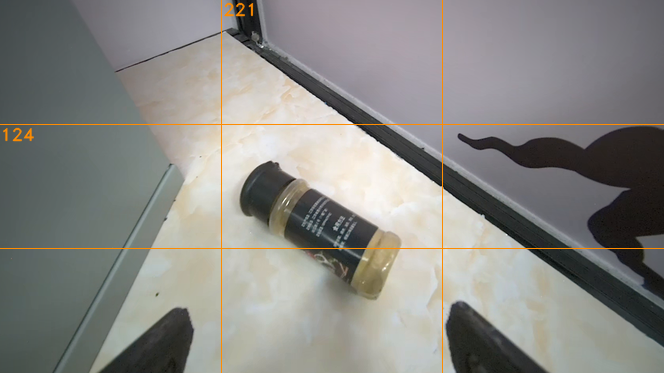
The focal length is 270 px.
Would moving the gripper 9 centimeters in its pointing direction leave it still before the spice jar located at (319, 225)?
no
